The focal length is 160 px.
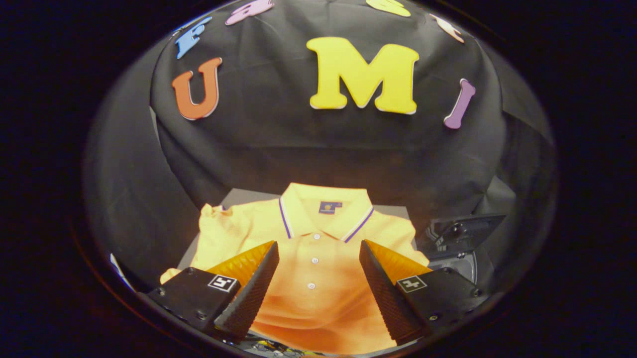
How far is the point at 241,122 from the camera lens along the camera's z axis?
1.640ft

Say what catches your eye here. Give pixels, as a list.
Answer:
- yellow-orange polo shirt (318, 233)
- dark washing machine (461, 243)
- grey board (239, 196)

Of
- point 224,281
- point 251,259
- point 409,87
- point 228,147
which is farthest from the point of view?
point 228,147

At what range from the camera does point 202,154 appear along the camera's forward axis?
0.59 meters

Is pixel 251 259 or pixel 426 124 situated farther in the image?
pixel 426 124

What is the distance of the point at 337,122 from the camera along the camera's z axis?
50.5cm

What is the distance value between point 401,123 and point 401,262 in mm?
547

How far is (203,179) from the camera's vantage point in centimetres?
68.3

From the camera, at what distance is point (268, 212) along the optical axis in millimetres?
236

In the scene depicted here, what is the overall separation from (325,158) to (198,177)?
686 mm

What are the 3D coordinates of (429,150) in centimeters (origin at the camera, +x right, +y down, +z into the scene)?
(44.5, -14.7, 55.4)

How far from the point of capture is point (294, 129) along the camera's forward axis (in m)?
0.53

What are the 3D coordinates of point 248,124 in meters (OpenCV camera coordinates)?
(-0.273, -0.240, 0.508)

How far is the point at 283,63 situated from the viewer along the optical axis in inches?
14.03

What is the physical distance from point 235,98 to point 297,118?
0.26 meters

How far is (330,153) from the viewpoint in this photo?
1.931 feet

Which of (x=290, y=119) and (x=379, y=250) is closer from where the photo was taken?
(x=379, y=250)

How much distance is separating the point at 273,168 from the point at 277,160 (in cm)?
4.6
